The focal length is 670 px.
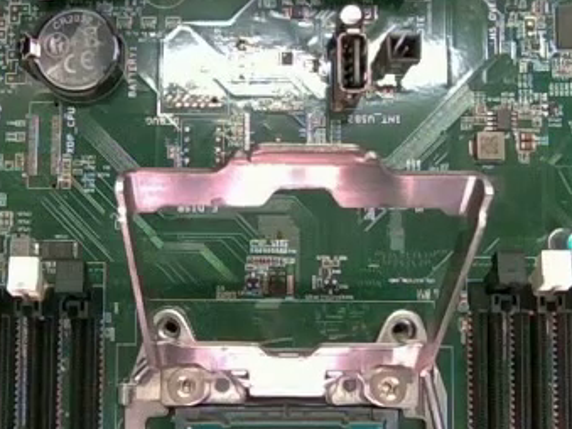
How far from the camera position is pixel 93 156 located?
16.1cm

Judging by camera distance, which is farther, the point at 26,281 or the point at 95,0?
the point at 95,0

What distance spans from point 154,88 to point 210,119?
0.016 meters

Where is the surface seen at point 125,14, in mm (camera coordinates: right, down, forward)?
(-40, -50, 165)

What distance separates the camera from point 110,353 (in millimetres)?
156

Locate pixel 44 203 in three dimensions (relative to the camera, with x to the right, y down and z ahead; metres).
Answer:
(-0.059, -0.003, 0.159)

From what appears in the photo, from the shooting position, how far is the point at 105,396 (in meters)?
0.154

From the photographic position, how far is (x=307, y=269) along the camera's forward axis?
0.161 metres

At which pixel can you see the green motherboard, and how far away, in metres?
[85, 164], 0.161 metres

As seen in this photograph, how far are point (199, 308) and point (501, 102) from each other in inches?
3.51

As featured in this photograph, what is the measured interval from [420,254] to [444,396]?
34 mm

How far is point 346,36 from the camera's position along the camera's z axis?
15.4 cm

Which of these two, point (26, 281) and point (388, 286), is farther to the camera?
point (388, 286)

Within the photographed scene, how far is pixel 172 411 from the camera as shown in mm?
152

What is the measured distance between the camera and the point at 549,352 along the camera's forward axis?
6.19 inches

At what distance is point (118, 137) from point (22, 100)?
0.026 m

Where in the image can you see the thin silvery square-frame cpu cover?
[306, 195]

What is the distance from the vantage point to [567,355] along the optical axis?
0.516 feet
